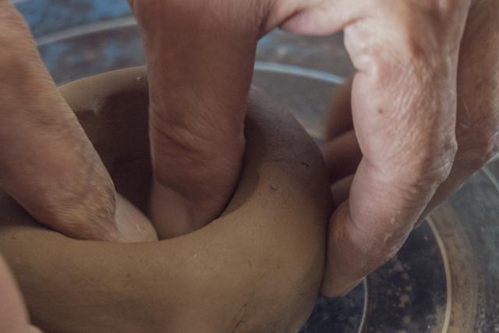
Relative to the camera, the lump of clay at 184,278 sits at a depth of 40.1 centimetres.
